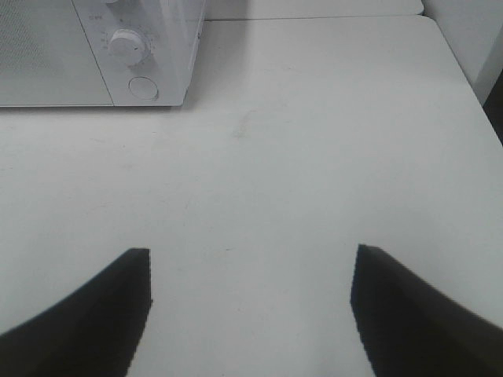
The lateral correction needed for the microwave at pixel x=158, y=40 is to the left.
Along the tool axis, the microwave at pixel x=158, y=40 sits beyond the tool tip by 37.4 centimeters.
